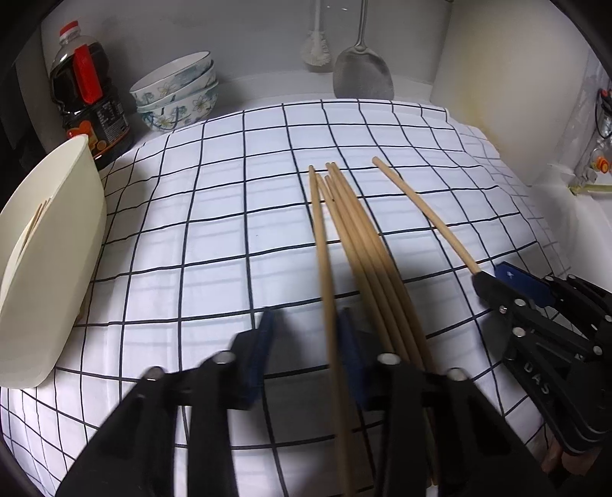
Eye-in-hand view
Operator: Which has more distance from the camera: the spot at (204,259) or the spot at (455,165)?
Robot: spot at (455,165)
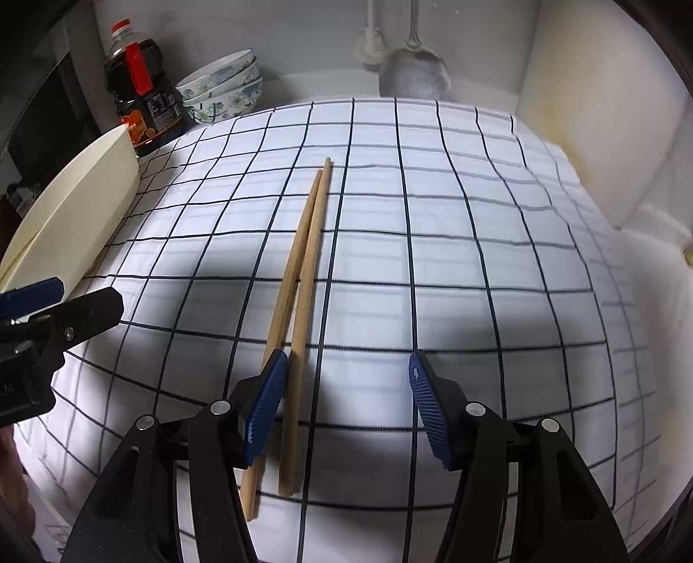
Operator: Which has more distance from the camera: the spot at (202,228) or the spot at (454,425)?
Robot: spot at (202,228)
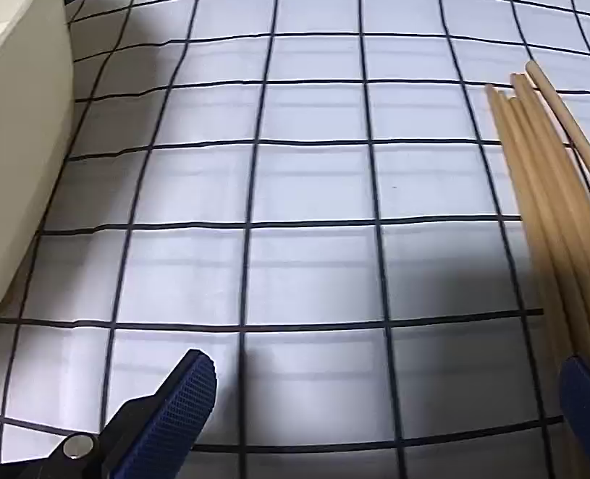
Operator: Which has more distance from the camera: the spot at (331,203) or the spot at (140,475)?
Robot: spot at (331,203)
